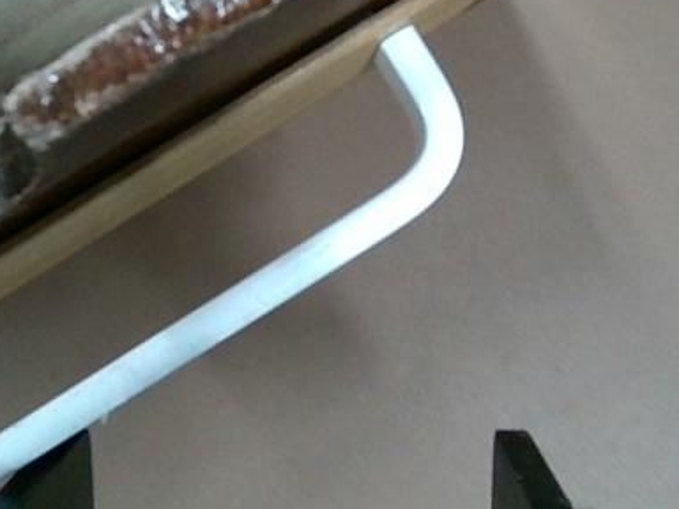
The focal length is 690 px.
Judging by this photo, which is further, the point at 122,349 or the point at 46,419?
the point at 122,349

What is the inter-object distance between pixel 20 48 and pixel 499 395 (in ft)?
0.700

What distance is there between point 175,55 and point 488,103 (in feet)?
0.666

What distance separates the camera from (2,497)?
0.400 feet

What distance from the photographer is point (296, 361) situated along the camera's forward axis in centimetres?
27.5

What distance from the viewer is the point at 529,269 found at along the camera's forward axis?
27.8 cm

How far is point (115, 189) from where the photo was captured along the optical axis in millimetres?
134

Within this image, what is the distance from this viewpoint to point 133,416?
273 millimetres

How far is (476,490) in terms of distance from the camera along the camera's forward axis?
0.899ft

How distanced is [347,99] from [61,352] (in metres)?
0.153

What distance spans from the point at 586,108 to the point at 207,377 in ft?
0.619

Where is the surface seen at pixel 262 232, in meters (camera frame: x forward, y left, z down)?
(0.276, 0.031, -0.009)

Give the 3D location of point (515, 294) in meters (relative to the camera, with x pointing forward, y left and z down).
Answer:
(0.277, -0.071, 0.016)

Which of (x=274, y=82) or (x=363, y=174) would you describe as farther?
(x=363, y=174)

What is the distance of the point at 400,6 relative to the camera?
0.451ft

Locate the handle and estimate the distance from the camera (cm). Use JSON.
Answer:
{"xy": [294, 273], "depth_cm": 12.8}

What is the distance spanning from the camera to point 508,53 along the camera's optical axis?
281 mm
